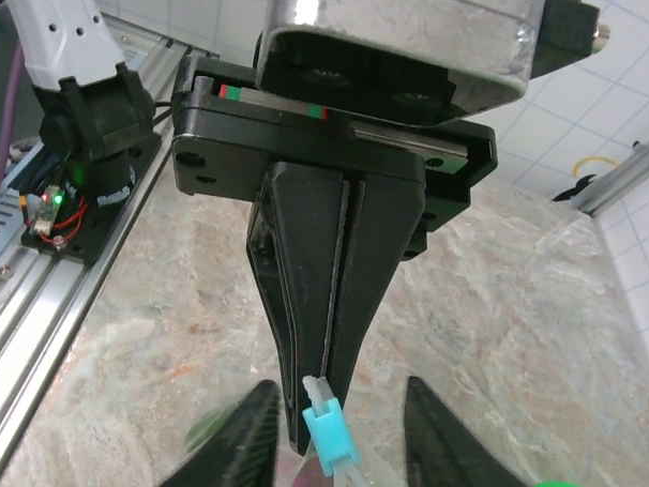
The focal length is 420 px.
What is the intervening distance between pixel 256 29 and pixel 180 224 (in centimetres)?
34.2

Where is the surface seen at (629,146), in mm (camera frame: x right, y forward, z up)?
(525, 707, 168)

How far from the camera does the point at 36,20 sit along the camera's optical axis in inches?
12.32

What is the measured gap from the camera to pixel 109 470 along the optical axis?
32.9 centimetres

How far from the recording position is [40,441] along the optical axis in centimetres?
32.6

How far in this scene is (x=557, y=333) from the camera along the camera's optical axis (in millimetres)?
567

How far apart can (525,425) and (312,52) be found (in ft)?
1.69

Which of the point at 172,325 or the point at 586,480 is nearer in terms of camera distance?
the point at 172,325

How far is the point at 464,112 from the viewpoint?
96mm

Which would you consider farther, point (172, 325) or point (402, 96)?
point (172, 325)

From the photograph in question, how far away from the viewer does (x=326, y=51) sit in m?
0.08

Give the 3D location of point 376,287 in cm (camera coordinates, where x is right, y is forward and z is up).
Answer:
(1.5, 11.7, -1.2)

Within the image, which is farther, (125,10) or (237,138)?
(125,10)

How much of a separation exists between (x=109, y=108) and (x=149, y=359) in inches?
8.90

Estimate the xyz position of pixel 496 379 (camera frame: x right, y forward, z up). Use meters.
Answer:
(0.205, 0.493, -0.163)

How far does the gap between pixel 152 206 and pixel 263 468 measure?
46.8 cm

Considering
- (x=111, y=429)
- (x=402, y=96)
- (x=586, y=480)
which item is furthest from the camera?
(x=586, y=480)

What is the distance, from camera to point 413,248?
0.559 ft

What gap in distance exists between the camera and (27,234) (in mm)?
407

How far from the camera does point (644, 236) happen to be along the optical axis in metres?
0.69

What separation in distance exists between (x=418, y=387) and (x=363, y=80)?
0.213 ft

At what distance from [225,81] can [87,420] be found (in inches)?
13.37

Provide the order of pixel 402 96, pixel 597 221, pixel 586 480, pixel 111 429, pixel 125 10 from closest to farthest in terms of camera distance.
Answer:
pixel 402 96
pixel 111 429
pixel 586 480
pixel 125 10
pixel 597 221
